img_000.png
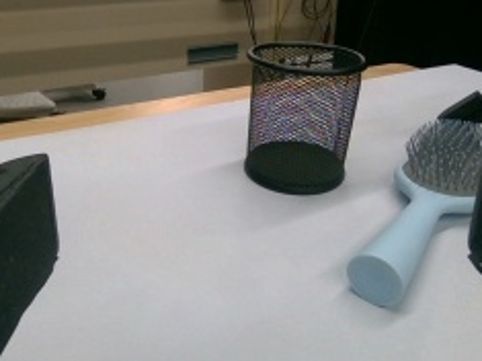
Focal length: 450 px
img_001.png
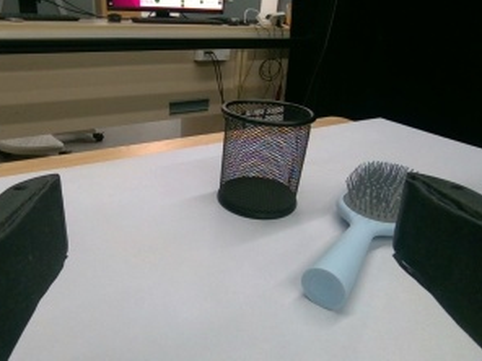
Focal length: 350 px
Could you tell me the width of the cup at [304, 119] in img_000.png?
7.8 cm
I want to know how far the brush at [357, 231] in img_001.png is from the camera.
28.6 cm
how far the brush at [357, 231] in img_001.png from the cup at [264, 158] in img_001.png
9.8 cm
